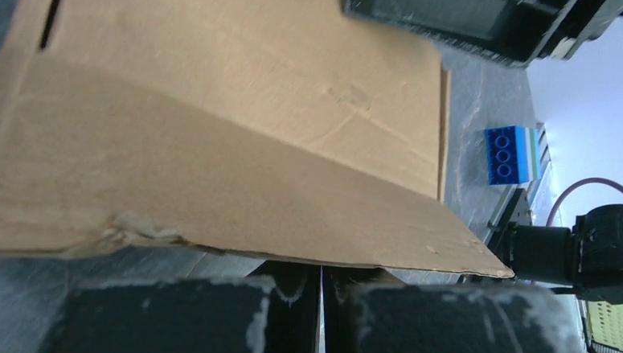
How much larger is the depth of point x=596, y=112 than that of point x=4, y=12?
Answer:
approximately 42.6 cm
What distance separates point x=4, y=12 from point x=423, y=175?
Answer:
approximately 18.1 cm
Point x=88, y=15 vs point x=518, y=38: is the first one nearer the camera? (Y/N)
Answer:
Y
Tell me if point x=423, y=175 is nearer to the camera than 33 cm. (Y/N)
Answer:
Y
